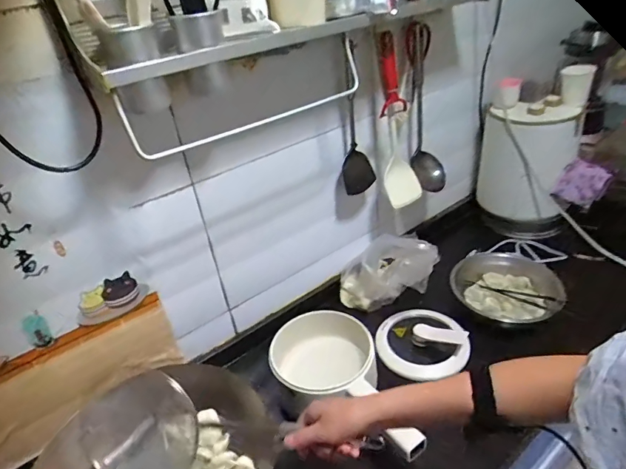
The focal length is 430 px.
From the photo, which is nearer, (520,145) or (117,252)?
(117,252)

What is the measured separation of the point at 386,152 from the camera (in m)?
1.136

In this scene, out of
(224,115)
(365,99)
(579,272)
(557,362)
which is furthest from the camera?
(579,272)

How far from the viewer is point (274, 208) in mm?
999

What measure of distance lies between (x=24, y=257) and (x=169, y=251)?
0.748 feet

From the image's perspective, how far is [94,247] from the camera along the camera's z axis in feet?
2.321

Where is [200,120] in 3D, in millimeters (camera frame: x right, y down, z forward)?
(-183, -185, 703)

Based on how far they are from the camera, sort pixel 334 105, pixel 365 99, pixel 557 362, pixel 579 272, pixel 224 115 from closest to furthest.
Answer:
pixel 557 362 < pixel 224 115 < pixel 334 105 < pixel 365 99 < pixel 579 272

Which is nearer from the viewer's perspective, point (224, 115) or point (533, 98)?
point (224, 115)

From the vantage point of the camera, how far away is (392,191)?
1.036 m

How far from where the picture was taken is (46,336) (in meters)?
0.708

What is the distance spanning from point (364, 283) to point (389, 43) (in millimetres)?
568

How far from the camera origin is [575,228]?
120.7cm

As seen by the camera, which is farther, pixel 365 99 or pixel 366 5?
pixel 365 99

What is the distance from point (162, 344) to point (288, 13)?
0.655m

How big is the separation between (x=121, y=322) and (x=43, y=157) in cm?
33.6

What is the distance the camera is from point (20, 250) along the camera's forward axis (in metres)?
0.640

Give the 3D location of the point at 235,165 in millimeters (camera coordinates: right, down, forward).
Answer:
(-147, -131, 818)

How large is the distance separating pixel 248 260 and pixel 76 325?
0.396 meters

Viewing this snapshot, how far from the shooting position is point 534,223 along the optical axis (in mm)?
1246

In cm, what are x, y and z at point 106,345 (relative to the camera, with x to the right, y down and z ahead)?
(-37.5, 20.2, 78.0)

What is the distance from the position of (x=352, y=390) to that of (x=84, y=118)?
0.609 metres

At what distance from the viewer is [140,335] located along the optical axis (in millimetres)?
821
